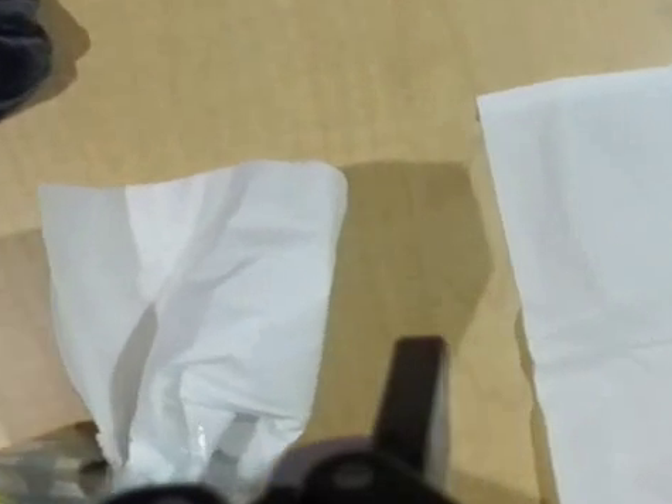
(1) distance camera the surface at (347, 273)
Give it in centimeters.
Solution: 41.2 cm
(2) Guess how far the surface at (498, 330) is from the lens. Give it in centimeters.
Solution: 40.7 cm
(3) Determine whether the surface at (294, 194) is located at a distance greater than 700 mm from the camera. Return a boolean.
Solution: false
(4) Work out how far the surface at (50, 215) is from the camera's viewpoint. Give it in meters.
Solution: 0.344 m
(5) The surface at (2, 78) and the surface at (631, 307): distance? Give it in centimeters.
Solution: 25.0 cm
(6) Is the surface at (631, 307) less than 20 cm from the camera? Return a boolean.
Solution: false
